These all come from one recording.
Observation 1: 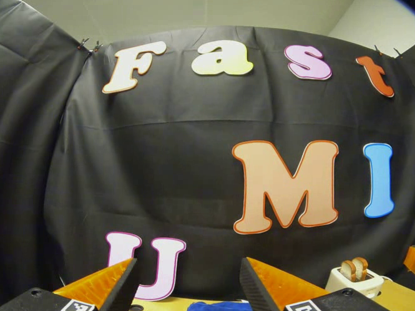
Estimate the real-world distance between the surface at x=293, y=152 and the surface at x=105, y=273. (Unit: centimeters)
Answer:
around 56.8 cm
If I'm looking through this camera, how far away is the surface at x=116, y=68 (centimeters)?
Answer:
around 83.4 cm
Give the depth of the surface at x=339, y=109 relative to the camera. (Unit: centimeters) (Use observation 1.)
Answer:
around 59.4 cm
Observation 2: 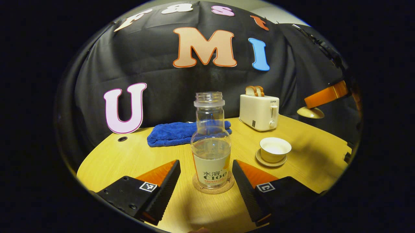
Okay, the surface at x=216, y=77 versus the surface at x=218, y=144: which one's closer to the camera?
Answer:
the surface at x=218, y=144
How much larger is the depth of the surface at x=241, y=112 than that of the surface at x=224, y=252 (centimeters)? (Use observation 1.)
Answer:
around 10.9 cm
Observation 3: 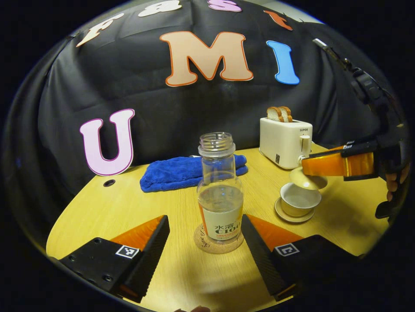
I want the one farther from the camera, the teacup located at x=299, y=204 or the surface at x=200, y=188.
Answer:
the teacup located at x=299, y=204
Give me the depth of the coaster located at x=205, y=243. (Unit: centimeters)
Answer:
around 17.6 cm
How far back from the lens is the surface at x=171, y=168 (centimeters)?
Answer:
around 40.5 cm
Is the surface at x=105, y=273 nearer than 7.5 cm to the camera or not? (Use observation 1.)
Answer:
no
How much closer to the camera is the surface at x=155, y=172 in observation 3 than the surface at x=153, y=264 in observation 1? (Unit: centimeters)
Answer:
15.3 cm
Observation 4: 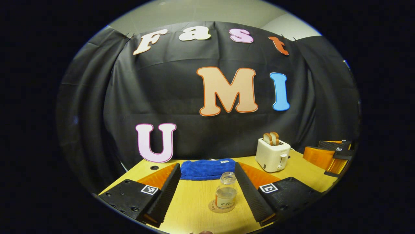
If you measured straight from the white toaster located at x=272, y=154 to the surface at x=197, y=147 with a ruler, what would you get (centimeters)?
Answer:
around 40.4 cm
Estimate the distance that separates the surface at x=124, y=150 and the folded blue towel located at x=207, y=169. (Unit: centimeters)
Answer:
around 60.5 cm
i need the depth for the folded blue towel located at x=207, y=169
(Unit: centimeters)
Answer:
around 44.1 cm
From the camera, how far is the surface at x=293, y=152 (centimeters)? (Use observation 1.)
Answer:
around 55.4 cm
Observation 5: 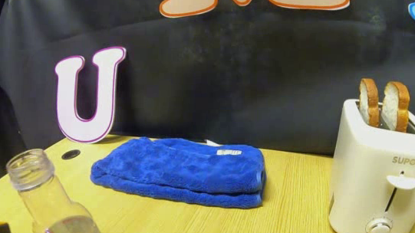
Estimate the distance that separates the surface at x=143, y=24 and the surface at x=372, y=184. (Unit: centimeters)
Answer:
around 61.6 cm
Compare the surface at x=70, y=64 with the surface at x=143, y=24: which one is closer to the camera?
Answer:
the surface at x=143, y=24
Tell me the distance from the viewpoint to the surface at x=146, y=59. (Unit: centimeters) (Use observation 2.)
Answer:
around 36.1 cm
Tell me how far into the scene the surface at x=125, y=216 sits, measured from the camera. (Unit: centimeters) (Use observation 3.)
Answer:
around 24.6 cm
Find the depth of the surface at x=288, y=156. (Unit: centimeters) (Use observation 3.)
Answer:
around 35.5 cm
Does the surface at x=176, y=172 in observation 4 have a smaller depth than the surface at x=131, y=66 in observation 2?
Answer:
yes
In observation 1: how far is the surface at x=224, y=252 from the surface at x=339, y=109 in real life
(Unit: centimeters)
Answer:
around 67.5 cm
